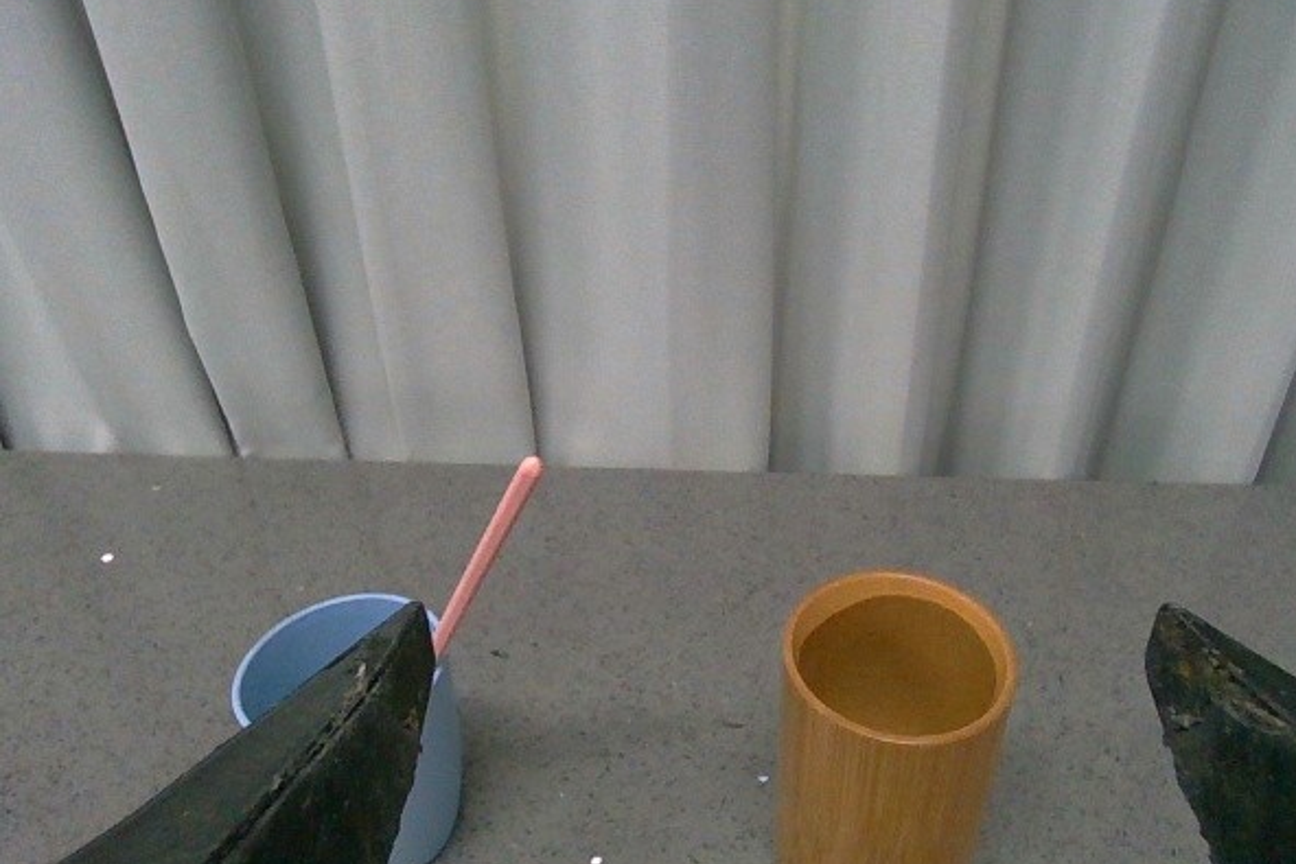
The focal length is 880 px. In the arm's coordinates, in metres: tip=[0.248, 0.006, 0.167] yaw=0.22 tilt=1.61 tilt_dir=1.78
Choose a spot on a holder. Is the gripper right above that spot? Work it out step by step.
Holder: pixel (892, 760)
Going straight down, the gripper lands: below the picture
Gap right in the picture ≈ 0.050 m
Gap up in the picture ≈ 0.122 m
Picture right, in the arm's axes = (cos(yaw), sin(yaw)) = (cos(0.22), sin(0.22)) = (0.976, 0.218)
Picture up, in the arm's axes = (-sin(yaw), cos(yaw)) = (-0.218, 0.976)
Move = gap right × picture right + gap up × picture up = 0.050 × (0.976, 0.218) + 0.122 × (-0.218, 0.976) = (0.022, 0.130) m
New position = tip + move = (0.248, 0.006) + (0.022, 0.130) = (0.270, 0.136) m
Length of the move = √(0.022² + 0.130²) = 0.132 m
Lined up (within 0.02 m)? 0.132 ≥ 0.02, so no
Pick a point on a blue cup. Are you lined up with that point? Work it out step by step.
Blue cup: pixel (305, 646)
Going straight down, the gripper lands: below the picture
Gap right in the picture ≈ -0.177 m
Gap up in the picture ≈ 0.198 m
Picture right, in the arm's axes = (cos(yaw), sin(yaw)) = (cos(0.22), sin(0.22)) = (0.976, 0.218)
Picture up, in the arm's axes = (-sin(yaw), cos(yaw)) = (-0.218, 0.976)
Move = gap right × picture right + gap up × picture up = -0.177 × (0.976, 0.218) + 0.198 × (-0.218, 0.976) = (-0.216, 0.155) m
New position = tip + move = (0.248, 0.006) + (-0.216, 0.155) = (0.032, 0.161) m
Length of the move = √((-0.216)² + 0.155²) = 0.266 m
Lined up (within 0.02 m)? 0.266 ≥ 0.02, so no
